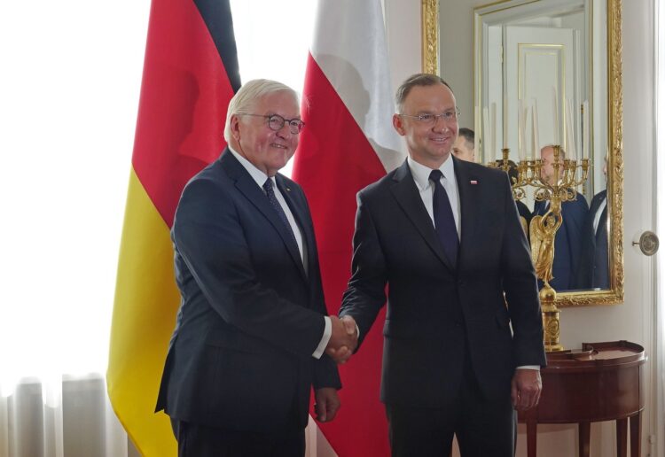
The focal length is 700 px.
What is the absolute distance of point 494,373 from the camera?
1625 mm

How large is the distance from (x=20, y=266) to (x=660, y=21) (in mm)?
2754

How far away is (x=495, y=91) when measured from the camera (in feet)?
8.87

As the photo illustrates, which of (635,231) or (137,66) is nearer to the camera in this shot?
(137,66)

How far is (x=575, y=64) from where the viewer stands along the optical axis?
2.86m

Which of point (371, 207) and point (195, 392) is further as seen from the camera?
point (371, 207)

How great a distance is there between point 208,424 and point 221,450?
0.21ft

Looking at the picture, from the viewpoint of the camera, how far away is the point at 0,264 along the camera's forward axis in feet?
6.96

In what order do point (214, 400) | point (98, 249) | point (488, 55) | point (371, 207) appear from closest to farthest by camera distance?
point (214, 400)
point (371, 207)
point (98, 249)
point (488, 55)

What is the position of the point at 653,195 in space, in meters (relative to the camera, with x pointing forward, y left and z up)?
(3.06, -1.41, 0.15)

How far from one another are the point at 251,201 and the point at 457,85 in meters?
1.39

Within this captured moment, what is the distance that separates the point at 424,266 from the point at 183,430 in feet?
2.17

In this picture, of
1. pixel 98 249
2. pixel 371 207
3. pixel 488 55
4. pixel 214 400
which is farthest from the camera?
pixel 488 55

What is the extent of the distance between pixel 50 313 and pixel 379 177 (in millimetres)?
1106

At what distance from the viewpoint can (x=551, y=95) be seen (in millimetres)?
2787

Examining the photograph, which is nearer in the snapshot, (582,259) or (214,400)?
(214,400)

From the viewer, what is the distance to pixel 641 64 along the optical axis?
3.04 m

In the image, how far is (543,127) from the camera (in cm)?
274

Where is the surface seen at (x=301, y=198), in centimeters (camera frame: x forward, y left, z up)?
(177, 8, 8)

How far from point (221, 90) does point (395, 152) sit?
581 millimetres

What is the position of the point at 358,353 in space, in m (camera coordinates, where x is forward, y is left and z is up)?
(2.17, -0.08, -0.39)

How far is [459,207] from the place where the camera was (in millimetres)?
1711

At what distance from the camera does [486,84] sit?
2.69 m
